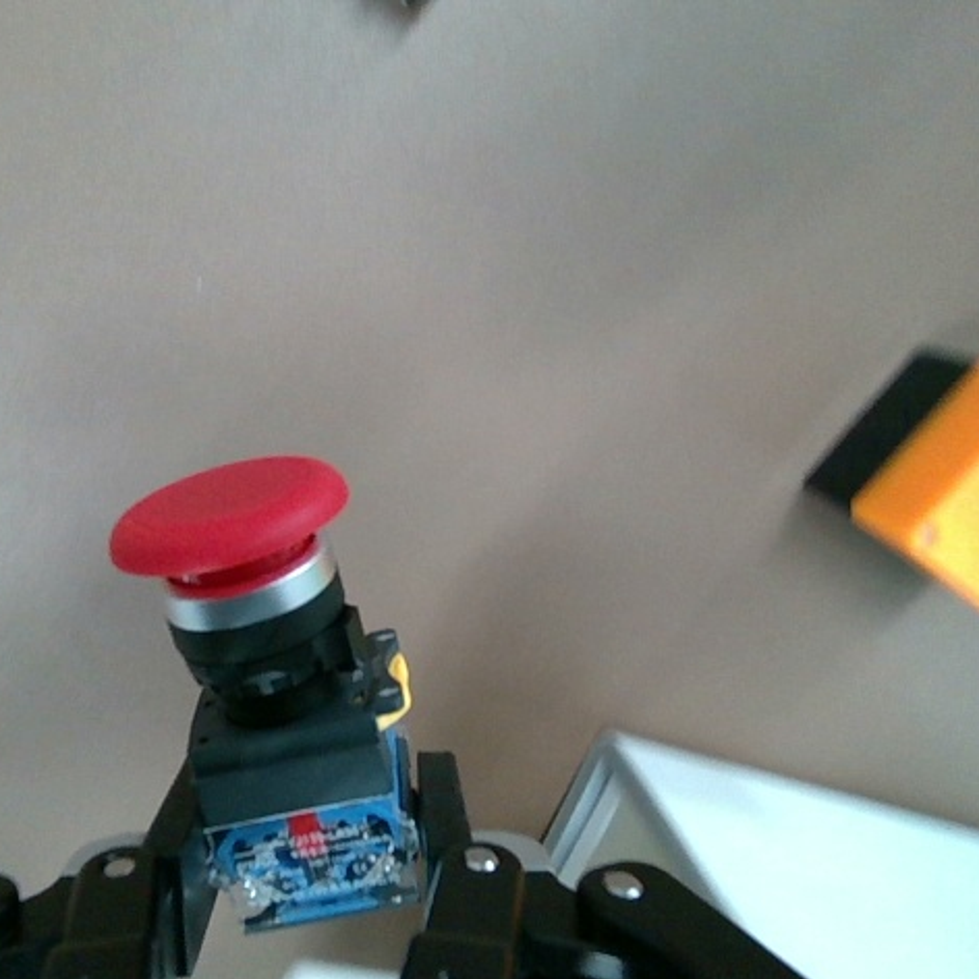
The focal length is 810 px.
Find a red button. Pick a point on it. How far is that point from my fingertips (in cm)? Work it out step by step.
Where the fingertips would meet: at (319, 793), depth ≈ 16.4 cm
Red button: at (239, 513), depth ≈ 12.8 cm
Forward = object depth - fingertip depth = 12.8 - 16.4 = -3.6 cm
Right of the fingertips ≈ -1.0 cm
Down from the fingertips ≈ -5.8 cm
Distance = sqrt(forward^2 + right^2 + down^2) = sqrt((-3.6)^2 + (-1.0)^2 + (-5.8)^2) = 6.9 cm
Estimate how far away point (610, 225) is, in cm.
29.0
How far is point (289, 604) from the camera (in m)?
0.128
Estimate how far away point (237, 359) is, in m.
0.294
